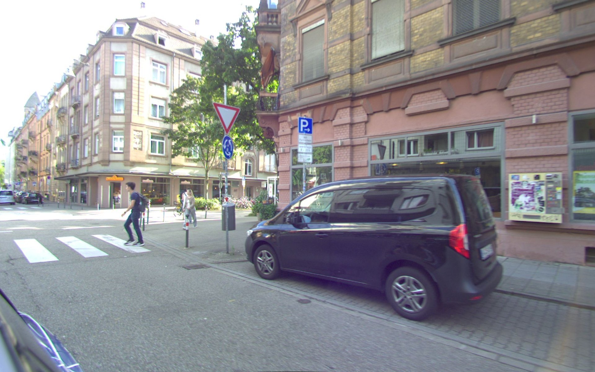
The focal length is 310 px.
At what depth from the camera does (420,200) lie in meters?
3.87

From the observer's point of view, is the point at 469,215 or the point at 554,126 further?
the point at 554,126

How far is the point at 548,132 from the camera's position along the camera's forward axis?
6.63 metres

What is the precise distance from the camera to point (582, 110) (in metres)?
6.29

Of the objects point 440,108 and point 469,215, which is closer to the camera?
point 469,215

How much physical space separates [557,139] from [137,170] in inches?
1199

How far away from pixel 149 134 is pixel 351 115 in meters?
25.8

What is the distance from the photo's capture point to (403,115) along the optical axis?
897 centimetres

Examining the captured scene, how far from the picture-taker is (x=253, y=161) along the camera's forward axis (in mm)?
39383

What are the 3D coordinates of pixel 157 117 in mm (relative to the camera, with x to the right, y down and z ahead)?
(-13546, -6573, 30883)

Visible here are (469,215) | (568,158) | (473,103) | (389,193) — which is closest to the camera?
(469,215)

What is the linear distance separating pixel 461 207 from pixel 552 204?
4.38m

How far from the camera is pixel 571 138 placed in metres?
6.40

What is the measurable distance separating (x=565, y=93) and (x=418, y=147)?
276 inches

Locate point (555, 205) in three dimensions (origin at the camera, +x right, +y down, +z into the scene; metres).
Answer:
(5.33, 0.41, 6.27)

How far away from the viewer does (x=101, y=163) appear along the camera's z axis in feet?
93.8

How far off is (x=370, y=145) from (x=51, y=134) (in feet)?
182

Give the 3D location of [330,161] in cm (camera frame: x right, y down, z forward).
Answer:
(127, -77, 1048)

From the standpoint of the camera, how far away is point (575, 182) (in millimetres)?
6343

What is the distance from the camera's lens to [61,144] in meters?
40.7

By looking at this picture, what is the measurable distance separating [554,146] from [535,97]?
1138mm

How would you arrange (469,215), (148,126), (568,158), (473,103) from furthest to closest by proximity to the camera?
1. (148,126)
2. (473,103)
3. (568,158)
4. (469,215)

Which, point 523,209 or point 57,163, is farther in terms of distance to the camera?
point 57,163
